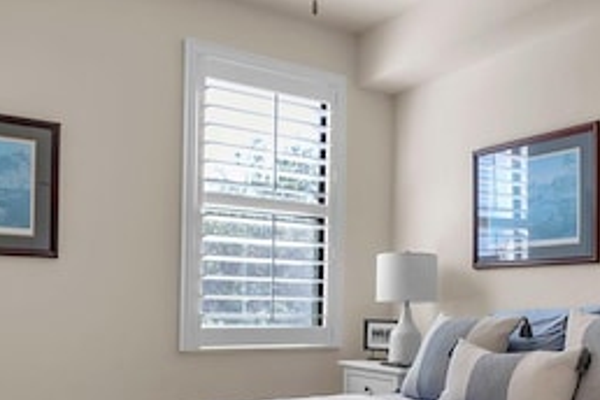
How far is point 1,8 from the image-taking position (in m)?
3.36

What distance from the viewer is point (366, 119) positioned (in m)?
4.36

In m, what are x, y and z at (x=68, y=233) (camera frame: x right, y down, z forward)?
(-1.07, 0.18, 3.38)

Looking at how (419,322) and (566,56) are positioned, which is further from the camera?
(419,322)

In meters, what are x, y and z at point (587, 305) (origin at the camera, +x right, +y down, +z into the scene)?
(1.26, 0.46, 2.95)

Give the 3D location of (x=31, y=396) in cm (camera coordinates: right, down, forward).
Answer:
(-122, 90, 318)

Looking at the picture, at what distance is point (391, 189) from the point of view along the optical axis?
4383 mm

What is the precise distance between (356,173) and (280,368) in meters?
1.26

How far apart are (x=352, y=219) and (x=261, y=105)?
33.3 inches

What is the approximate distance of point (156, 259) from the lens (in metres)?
3.58

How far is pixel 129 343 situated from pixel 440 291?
1703mm

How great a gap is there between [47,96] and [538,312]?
2.42 m

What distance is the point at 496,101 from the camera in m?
3.68

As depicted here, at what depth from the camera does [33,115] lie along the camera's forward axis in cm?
337

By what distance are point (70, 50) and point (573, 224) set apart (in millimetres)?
2463

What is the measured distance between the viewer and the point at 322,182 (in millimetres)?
4161

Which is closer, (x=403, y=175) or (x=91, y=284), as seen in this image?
(x=91, y=284)

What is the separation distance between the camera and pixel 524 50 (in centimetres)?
355

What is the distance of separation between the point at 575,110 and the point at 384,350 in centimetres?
168

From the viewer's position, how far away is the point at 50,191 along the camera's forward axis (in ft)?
11.0

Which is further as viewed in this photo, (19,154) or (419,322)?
(419,322)
